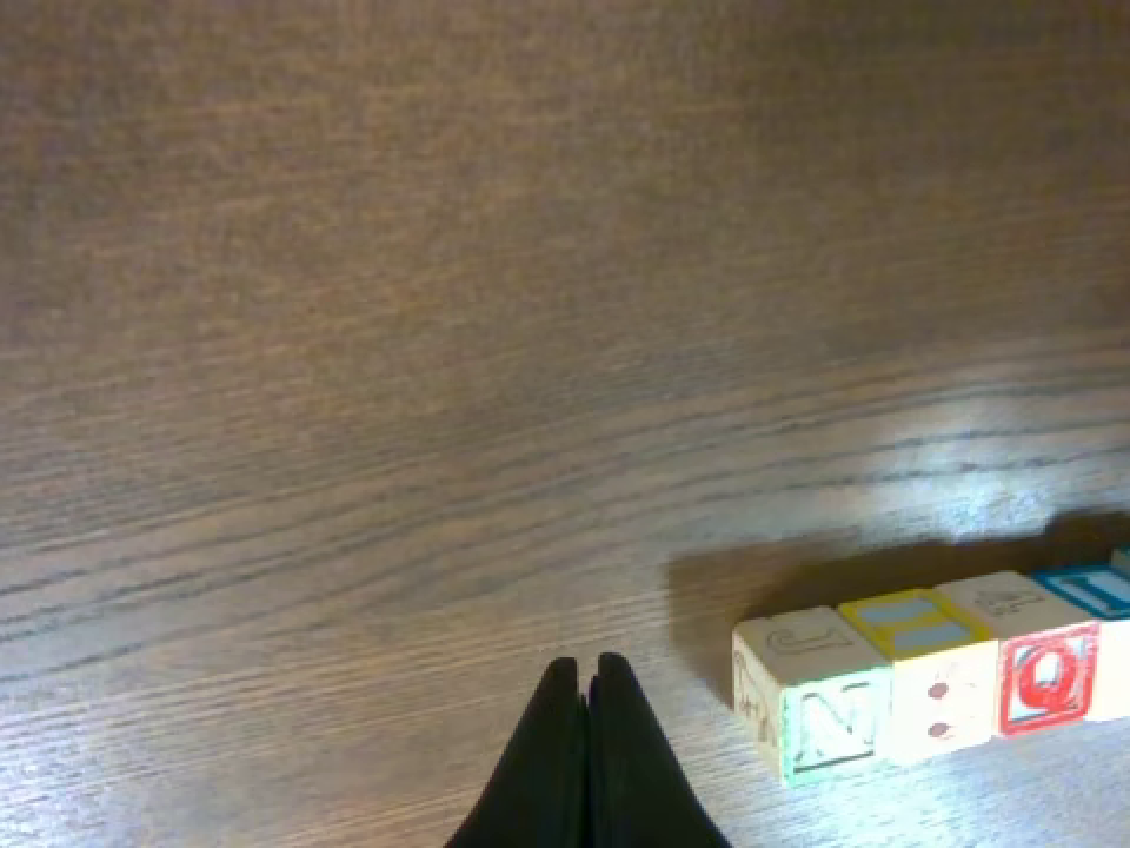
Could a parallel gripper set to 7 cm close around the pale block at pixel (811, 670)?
yes
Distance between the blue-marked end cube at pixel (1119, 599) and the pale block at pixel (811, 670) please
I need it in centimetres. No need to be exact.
10 cm
